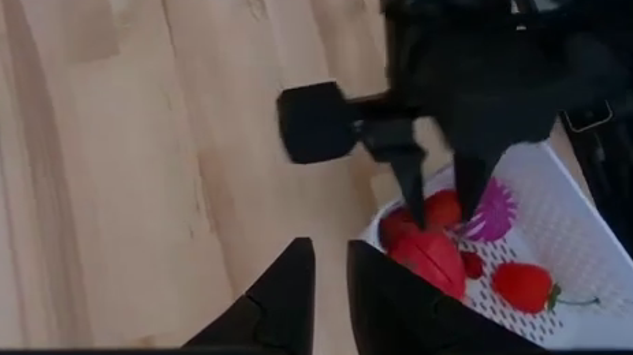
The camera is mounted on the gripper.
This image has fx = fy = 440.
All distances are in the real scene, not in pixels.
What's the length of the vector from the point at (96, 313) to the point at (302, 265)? 31.9 centimetres
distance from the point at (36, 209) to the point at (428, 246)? 31.7 centimetres
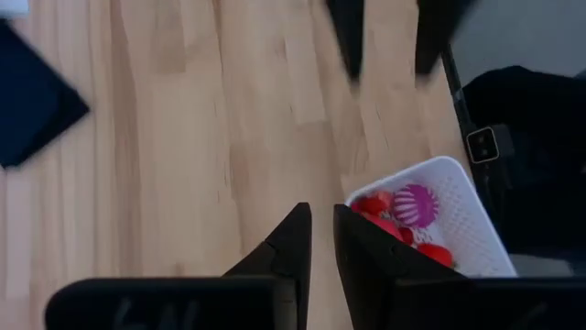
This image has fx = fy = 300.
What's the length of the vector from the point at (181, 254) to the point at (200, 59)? 25.7 centimetres
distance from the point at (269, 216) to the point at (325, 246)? 8.0 centimetres
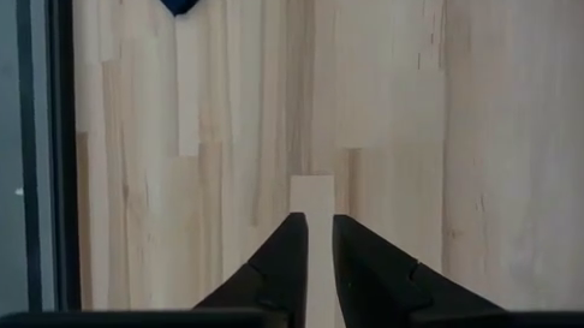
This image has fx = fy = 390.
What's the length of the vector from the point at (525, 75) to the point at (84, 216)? 45.6 centimetres
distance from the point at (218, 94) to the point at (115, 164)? 14.0 centimetres
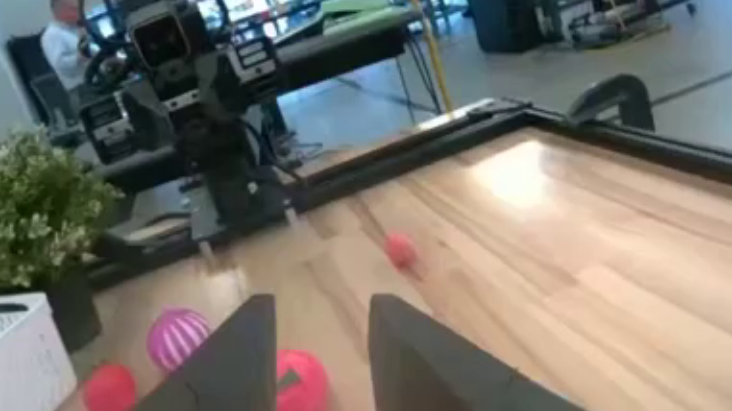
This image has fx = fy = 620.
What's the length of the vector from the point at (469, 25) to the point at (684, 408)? 489.5 centimetres
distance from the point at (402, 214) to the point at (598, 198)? 18.5 centimetres
